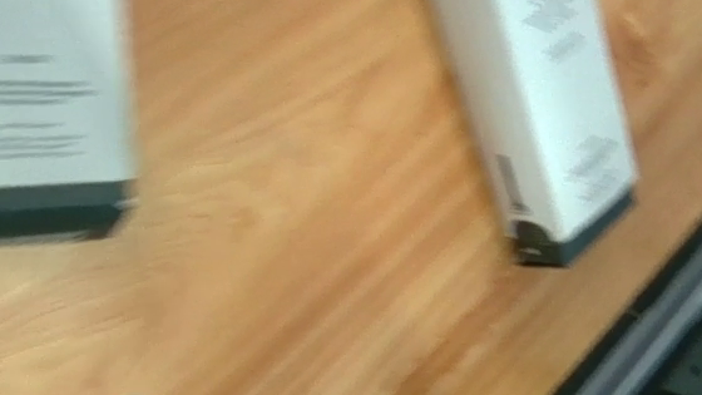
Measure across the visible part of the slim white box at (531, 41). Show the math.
Physical size: about 6.2 cm
Opposite edges: (453, 68), (600, 19)
Size in the image = sqrt((600 - 453)^2 + (68 - 19)^2) = 155 px
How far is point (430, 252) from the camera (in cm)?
33.7
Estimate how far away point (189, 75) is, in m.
0.262
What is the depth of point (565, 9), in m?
0.312
